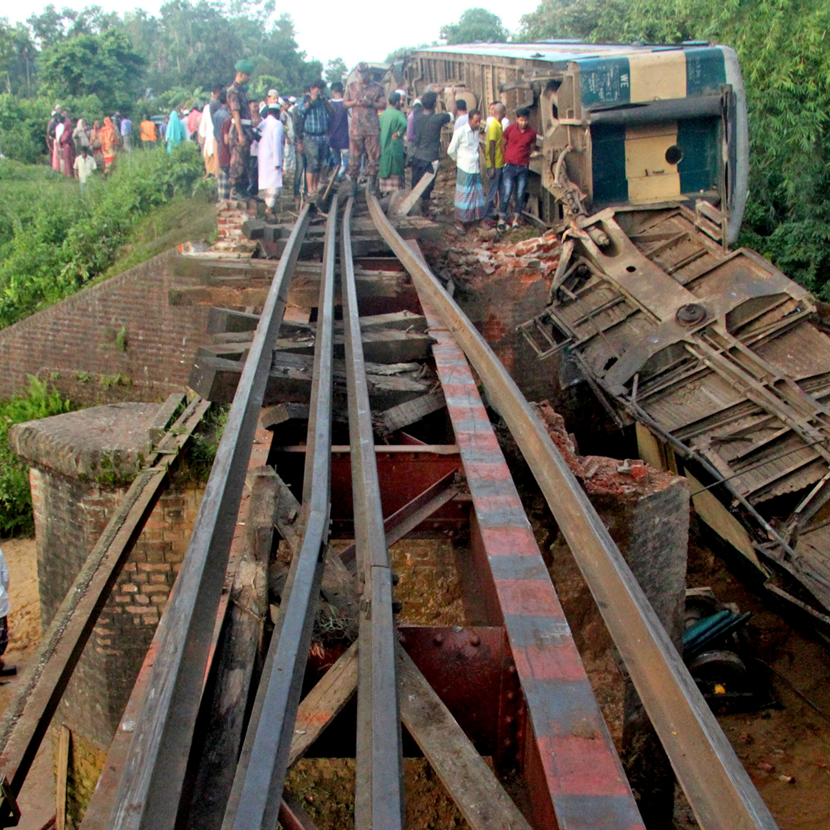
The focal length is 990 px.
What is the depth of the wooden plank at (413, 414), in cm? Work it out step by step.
Edge pixels: (374, 429), (444, 394)
Physical span ≈ 39.8 cm
Span in pixels = √((444 - 374)² + (429 - 394)²) = 78 px
Depth = focal length · physical span / span in pixels = 990 · 39.8 / 78 = 505.2 cm
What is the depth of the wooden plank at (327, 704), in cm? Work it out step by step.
Edge pixels: (357, 641), (288, 768)
Physical span ≈ 37.3 cm
Span in pixels = √((357 - 288)² + (768 - 641)²) = 145 px
Depth = focal length · physical span / span in pixels = 990 · 37.3 / 145 = 254.7 cm
